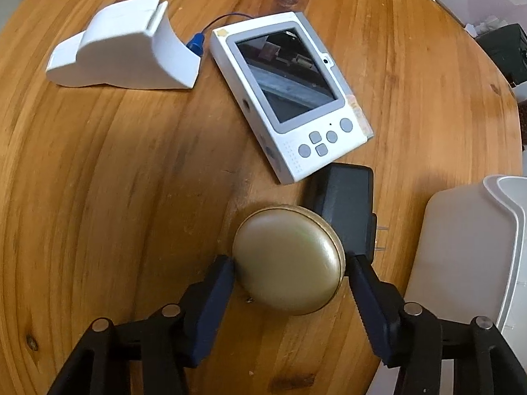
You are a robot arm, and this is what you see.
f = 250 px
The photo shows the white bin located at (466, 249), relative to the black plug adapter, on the right.
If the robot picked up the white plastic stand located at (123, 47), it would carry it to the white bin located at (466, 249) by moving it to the right in the frame.
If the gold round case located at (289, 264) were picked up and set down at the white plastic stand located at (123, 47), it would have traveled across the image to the left.
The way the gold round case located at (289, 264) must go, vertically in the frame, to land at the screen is up.
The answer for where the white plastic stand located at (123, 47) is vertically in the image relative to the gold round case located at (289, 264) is up.
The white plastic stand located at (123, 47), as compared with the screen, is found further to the left in the image.
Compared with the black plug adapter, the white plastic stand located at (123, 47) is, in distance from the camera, closer.
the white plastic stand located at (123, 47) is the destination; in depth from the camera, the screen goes closer
